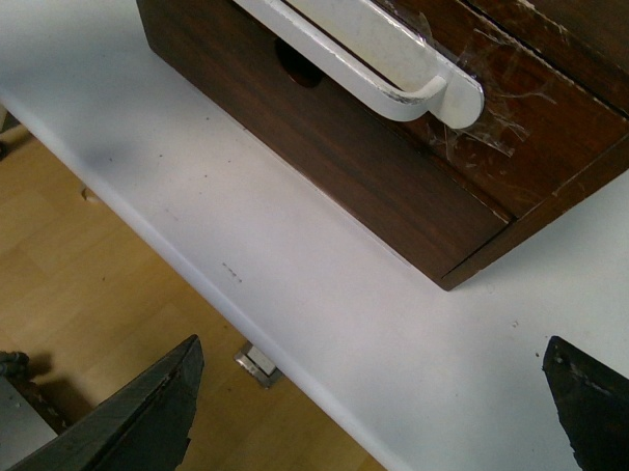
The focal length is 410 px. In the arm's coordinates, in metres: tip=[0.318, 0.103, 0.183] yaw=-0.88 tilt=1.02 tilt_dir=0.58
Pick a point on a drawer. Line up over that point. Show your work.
Drawer: at (539, 135)
Going straight down, the gripper lands at: (253, 458)
Gap right in the picture: about 0.093 m
Gap up in the picture: about 0.113 m
Picture right, in the arm's axes = (cos(yaw), sin(yaw)) = (cos(-0.88), sin(-0.88)) = (0.637, -0.771)
Picture up, in the arm's axes = (-sin(yaw), cos(yaw)) = (0.771, 0.637)
Move = gap right * picture right + gap up * picture up = 0.093 * (0.637, -0.771) + 0.113 * (0.771, 0.637) = (0.146, 0.000) m
Goal = tip + move = (0.318, 0.103) + (0.146, 0.000) = (0.464, 0.103) m
Distance to move = sqrt(0.146^2 + 0.000^2) = 0.146 m
Lined up before moving (within 0.02 m)? 0.146 >= 0.02, so no
